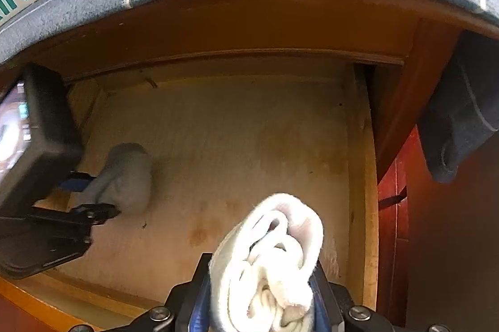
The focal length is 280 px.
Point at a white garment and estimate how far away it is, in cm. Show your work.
Position in the image: (261, 267)
Endpoints: (210, 270), (308, 281)
Apparent size = sqrt((308 - 210)^2 + (281 - 270)^2) = 99 px
Real size ≈ 3.4 cm
Depth = focal length * real size / apparent size = 280 * 3.4 / 99 = 9.6 cm
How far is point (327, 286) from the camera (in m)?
0.091
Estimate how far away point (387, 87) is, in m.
0.193
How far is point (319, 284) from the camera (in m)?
0.092
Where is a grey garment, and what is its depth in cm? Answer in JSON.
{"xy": [122, 185], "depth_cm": 22.9}
